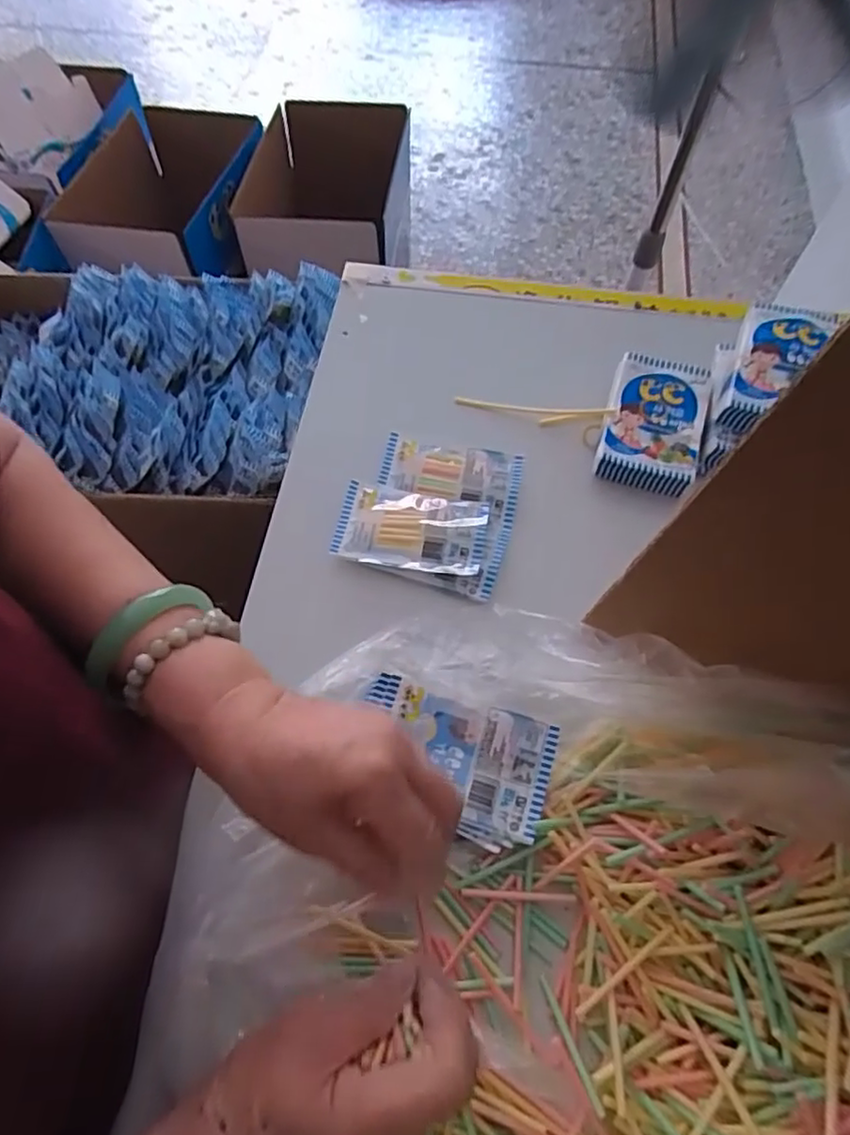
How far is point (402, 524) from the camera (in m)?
0.448
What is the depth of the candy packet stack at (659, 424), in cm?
49.0
